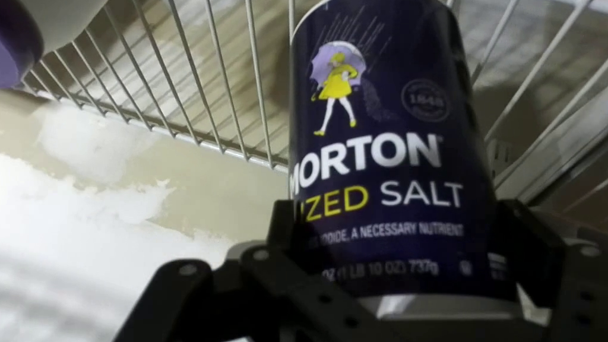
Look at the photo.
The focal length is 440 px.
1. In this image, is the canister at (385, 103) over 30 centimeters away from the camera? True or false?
False.
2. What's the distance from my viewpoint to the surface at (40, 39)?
About 20.2 centimeters from the camera.
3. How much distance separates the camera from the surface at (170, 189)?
It's roughly 43.4 centimeters from the lens.
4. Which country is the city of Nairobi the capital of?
Kenya
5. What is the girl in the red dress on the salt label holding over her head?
She is holding an umbrella, but her dress is yellow, not red.
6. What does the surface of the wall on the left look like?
It is beige with uneven, patchy white areas.
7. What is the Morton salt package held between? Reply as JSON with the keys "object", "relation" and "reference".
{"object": "Morton salt package", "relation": "between", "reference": "black gripper fingers"}
